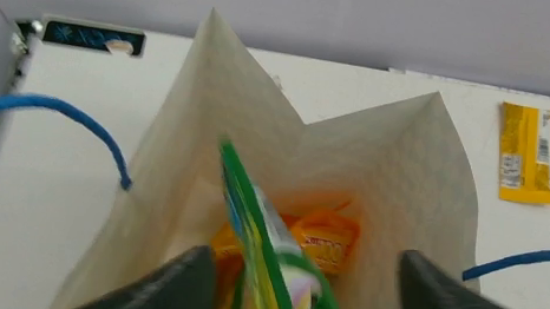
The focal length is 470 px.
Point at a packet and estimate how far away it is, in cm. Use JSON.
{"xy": [524, 143], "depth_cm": 56.6}
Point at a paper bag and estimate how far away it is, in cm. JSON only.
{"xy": [393, 158], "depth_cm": 30.0}
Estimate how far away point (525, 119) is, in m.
0.571
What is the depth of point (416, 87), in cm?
58.8
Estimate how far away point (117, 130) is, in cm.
50.1
